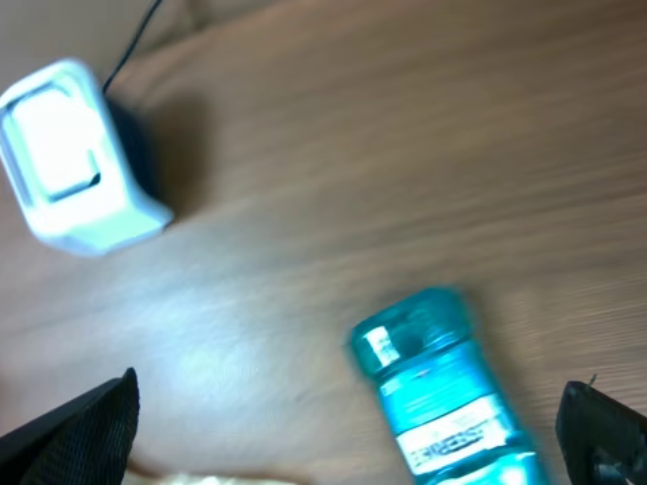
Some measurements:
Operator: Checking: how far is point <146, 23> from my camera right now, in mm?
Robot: 392 mm
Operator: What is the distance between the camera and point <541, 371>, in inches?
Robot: 10.5 in
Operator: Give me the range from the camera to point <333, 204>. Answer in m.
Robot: 0.333 m
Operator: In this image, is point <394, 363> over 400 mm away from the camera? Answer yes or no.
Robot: no
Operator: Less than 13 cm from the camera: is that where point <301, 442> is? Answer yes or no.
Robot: no
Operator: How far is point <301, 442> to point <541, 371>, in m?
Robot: 0.169 m
